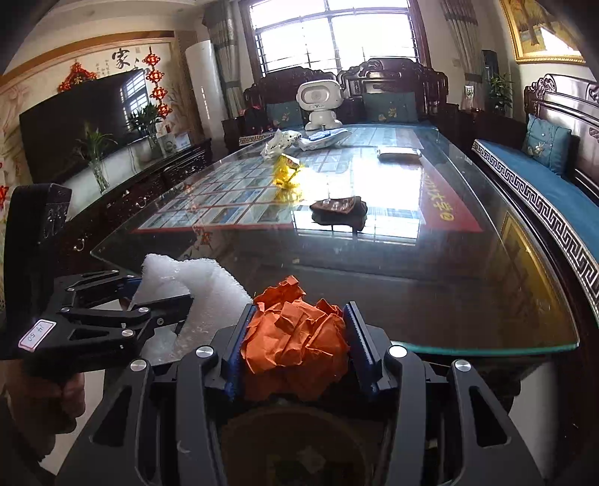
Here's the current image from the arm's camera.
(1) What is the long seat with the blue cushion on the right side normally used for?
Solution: Sitting on
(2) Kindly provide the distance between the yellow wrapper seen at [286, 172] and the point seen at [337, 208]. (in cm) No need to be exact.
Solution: 16cm
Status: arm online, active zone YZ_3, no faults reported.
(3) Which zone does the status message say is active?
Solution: The active zone is YZ_3.
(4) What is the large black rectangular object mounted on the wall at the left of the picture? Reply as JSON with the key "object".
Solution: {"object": "television"}
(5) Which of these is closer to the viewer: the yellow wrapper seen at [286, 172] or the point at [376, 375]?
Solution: the point at [376, 375]
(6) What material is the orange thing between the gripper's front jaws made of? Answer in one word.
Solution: Paper
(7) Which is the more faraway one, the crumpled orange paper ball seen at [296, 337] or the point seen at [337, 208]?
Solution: the point seen at [337, 208]
